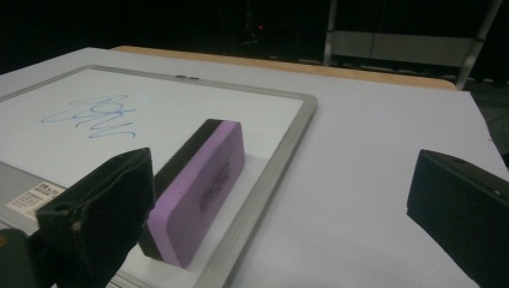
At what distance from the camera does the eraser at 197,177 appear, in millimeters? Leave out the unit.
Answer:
165
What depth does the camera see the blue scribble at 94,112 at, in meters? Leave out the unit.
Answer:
0.348
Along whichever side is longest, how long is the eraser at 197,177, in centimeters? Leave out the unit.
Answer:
11.1
